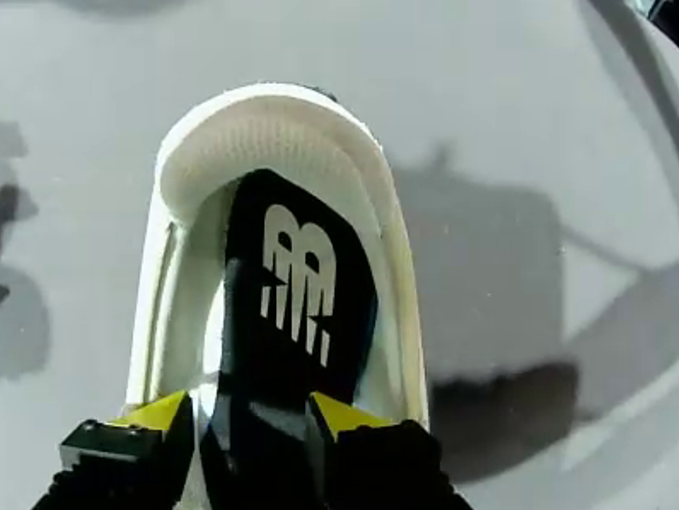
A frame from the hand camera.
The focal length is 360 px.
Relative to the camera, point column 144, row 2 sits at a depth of 16.4 centimetres.
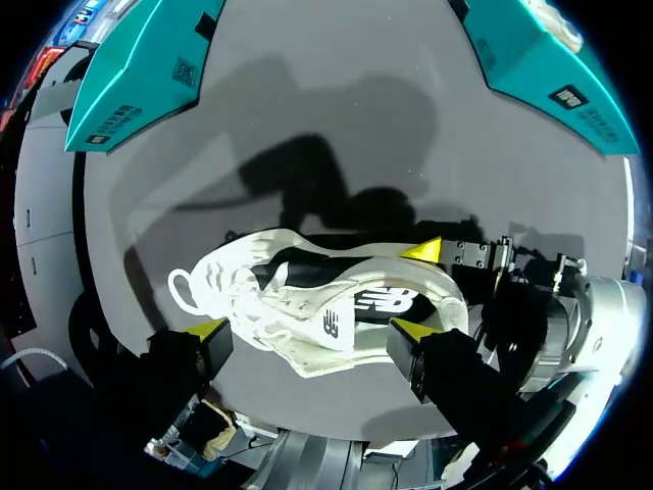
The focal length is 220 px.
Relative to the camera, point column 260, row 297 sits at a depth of 16.4 centimetres.
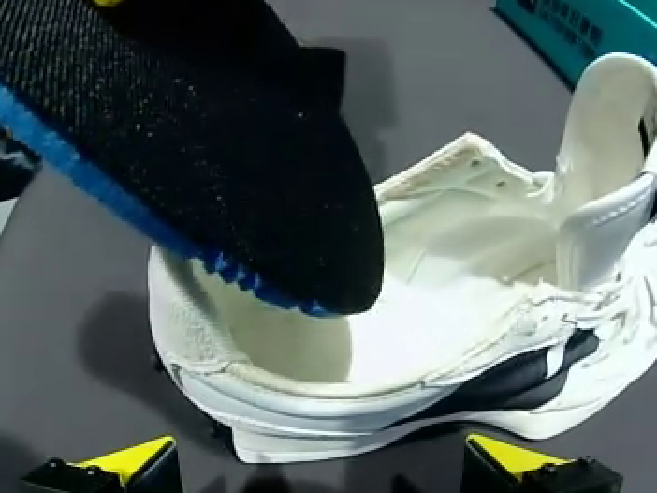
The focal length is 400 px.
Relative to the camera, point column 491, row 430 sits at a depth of 17.8 centimetres.
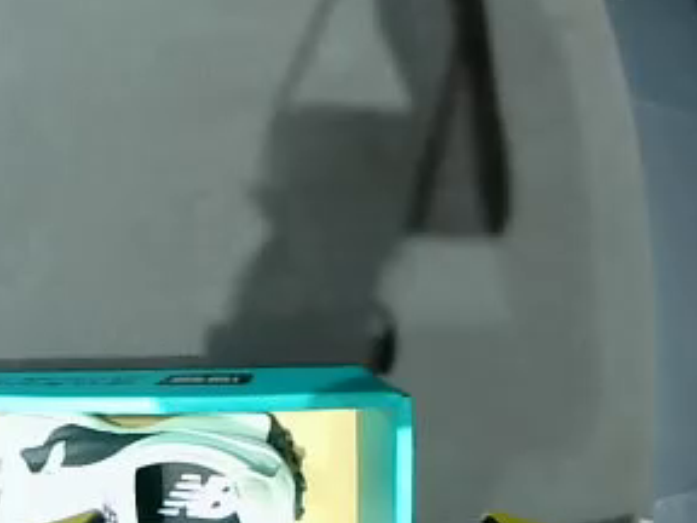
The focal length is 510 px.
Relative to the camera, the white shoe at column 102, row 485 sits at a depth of 25.2 centimetres.
